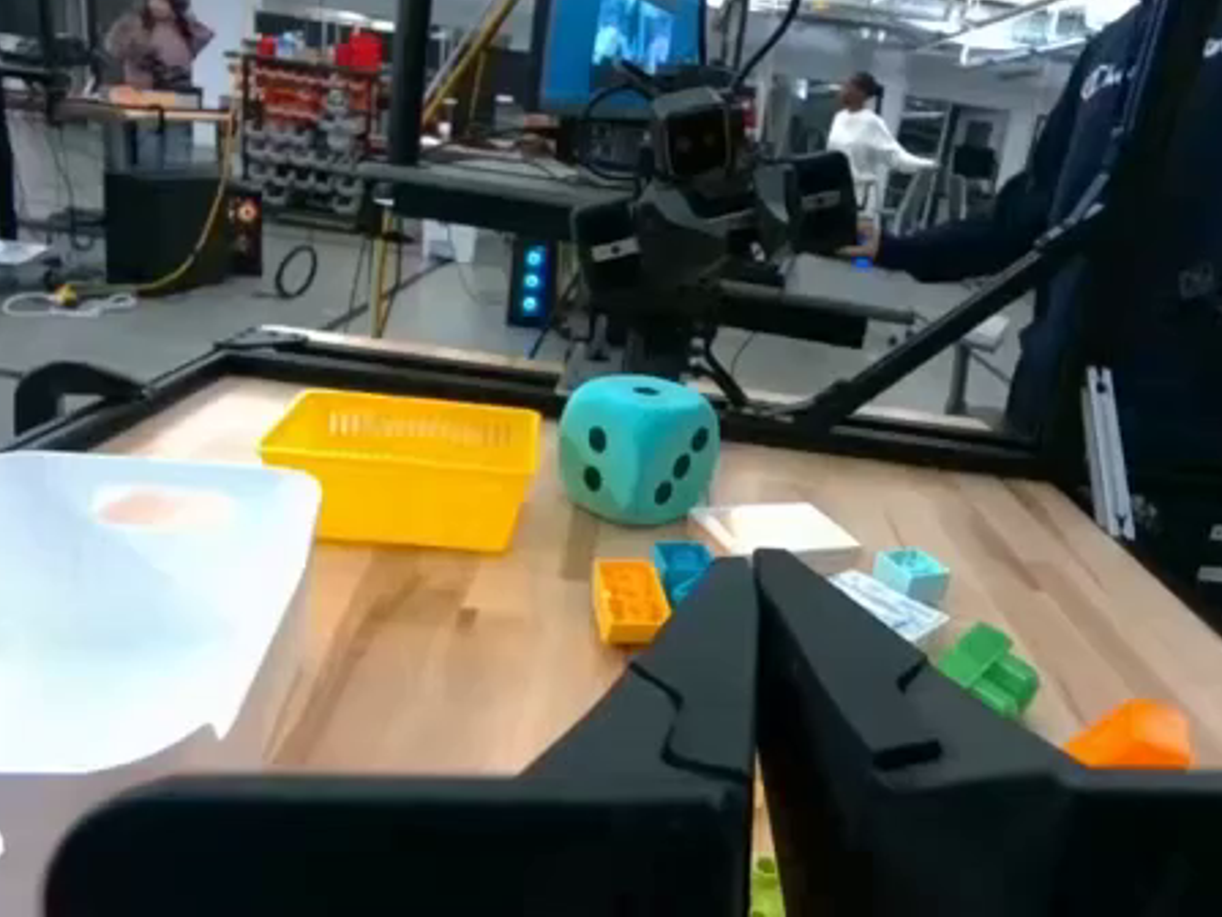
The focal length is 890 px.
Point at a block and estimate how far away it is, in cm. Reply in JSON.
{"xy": [1136, 740], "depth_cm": 31.6}
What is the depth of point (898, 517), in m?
0.660
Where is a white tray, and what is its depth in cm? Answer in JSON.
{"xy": [45, 626], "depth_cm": 37.4}
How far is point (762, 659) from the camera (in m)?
0.085
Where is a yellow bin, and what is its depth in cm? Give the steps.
Position in the image: (421, 465)
Endpoints: (264, 459), (528, 483)
Span in the image = sqrt((528 - 264)**2 + (483 - 459)**2) = 265 px
Physical span ~ 14.1 cm
Depth = focal length * physical span / span in the image = 890 * 14.1 / 265 = 47.4 cm
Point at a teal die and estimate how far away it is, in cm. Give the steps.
Position in the image: (639, 429)
Endpoints: (560, 451), (718, 451)
Span in the image = 718 - 560 = 158 px
Physical span ~ 10.5 cm
Depth = focal length * physical span / span in the image = 890 * 10.5 / 158 = 59.1 cm
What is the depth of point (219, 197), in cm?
470.7
